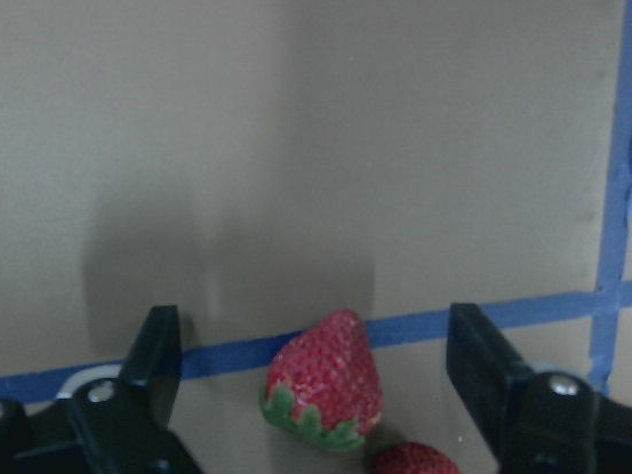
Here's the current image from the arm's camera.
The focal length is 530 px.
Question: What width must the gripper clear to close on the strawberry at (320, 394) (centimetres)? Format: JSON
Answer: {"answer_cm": 2.9}

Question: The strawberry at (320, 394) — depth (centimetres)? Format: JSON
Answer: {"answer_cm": 13.3}

